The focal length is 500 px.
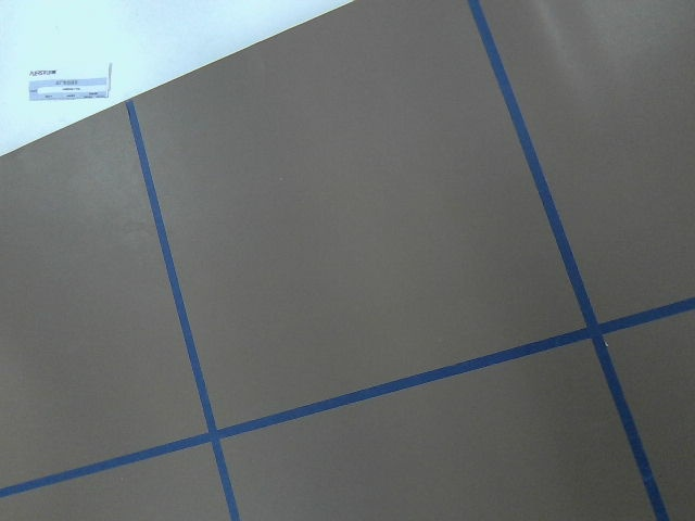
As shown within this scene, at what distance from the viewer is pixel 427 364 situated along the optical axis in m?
0.504

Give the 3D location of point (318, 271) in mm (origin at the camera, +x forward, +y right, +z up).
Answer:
(535, -31, -10)

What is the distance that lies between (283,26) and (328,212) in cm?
30.2

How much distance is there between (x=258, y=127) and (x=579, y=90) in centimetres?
33.1

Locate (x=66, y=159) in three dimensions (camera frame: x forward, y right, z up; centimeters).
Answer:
(61.4, -34.2, 12.6)

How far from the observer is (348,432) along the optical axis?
518 mm

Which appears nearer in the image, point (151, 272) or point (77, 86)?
point (151, 272)

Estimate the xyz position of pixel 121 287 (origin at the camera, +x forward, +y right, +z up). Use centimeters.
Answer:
(58.7, -26.3, -2.9)

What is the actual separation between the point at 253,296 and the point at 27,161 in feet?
1.141

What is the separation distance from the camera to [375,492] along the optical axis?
0.509 metres

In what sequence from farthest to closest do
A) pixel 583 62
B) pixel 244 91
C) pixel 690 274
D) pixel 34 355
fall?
1. pixel 34 355
2. pixel 244 91
3. pixel 583 62
4. pixel 690 274

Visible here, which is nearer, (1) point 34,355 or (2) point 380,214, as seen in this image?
(2) point 380,214

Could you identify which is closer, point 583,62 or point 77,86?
point 583,62

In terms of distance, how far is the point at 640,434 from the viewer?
458 millimetres

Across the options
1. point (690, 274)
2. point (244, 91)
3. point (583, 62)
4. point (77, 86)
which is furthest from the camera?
point (77, 86)

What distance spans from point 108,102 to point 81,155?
0.158m

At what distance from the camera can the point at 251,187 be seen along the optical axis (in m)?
0.557

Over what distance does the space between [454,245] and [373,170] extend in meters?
0.115

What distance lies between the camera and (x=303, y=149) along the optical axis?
0.547 meters

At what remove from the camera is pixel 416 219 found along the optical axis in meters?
0.515

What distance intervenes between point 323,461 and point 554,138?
399mm

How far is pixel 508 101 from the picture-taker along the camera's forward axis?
50.1cm

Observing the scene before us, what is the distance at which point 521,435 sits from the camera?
0.481 m
